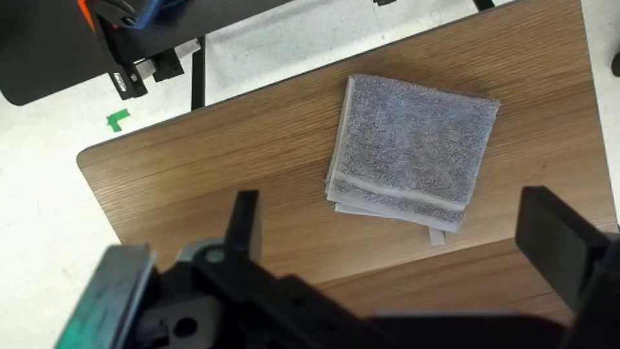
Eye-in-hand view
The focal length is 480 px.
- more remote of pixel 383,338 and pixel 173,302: pixel 173,302
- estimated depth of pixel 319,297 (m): 0.094
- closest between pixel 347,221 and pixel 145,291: pixel 145,291
